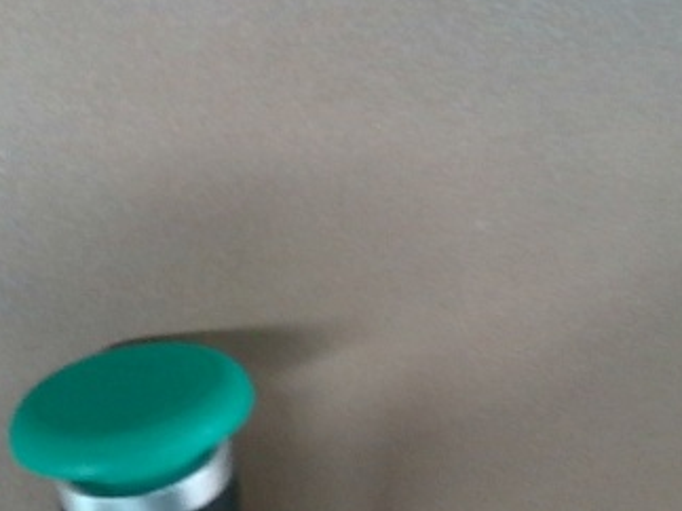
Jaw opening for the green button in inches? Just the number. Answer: 1.5
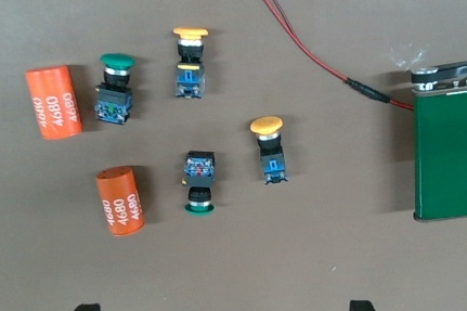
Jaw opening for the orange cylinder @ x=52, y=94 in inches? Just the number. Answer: 1.8
